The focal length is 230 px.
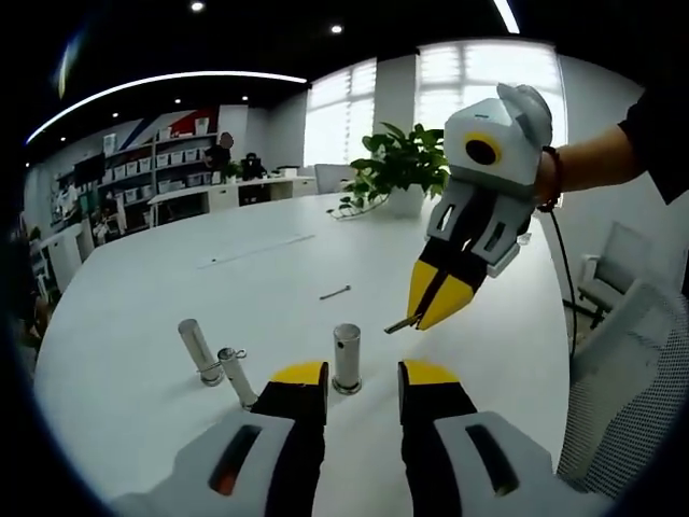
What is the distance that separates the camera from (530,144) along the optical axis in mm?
100

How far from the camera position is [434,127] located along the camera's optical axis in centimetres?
227.4

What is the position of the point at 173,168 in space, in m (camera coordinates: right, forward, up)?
(-3.861, 3.302, 1.960)

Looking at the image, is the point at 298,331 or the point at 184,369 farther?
the point at 298,331

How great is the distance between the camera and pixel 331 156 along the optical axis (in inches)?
146.96

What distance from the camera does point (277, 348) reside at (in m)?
0.216

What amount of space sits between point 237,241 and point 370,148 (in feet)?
2.014

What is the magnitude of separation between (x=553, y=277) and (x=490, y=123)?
20.16 inches

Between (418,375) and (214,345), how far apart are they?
22.1 centimetres

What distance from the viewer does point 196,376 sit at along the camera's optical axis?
0.524ft

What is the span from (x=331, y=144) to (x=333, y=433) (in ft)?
13.753

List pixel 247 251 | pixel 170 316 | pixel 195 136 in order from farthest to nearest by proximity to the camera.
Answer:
pixel 195 136, pixel 247 251, pixel 170 316

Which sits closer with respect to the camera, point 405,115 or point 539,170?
point 539,170

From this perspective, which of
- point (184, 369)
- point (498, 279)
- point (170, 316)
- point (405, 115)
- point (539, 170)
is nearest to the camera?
point (539, 170)

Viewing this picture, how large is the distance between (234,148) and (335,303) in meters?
5.695

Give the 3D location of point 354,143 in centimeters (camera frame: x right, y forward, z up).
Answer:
(-5.7, 329.1, 188.3)

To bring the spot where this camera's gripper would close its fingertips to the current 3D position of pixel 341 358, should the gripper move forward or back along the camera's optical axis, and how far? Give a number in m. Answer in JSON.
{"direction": "forward", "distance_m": 0.043}

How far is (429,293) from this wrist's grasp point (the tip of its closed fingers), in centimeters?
7.7

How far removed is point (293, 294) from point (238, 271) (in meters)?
0.132

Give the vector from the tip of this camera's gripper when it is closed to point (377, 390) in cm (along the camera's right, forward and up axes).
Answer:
(1.3, 6.2, -5.4)

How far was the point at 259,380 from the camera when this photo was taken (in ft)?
0.572

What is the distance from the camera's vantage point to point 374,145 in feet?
2.624

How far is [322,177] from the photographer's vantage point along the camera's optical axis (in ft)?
5.401

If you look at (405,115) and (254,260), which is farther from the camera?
(405,115)

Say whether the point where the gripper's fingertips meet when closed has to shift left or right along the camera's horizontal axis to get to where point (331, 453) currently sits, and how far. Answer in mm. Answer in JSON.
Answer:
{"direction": "left", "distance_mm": 23}

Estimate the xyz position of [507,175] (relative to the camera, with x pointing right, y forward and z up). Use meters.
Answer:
(0.101, 0.123, 0.059)

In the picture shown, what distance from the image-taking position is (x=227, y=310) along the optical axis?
0.863 ft
